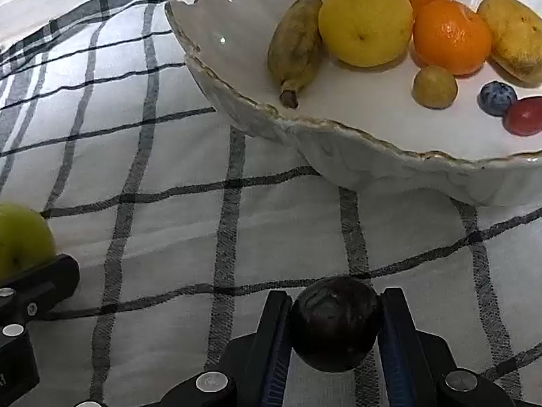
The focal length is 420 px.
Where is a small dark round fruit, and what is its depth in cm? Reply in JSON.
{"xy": [336, 314], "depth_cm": 10.4}
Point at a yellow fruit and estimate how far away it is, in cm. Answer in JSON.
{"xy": [367, 17], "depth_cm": 21.1}
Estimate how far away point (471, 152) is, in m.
0.200
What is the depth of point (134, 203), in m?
0.193
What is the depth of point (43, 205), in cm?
19.4
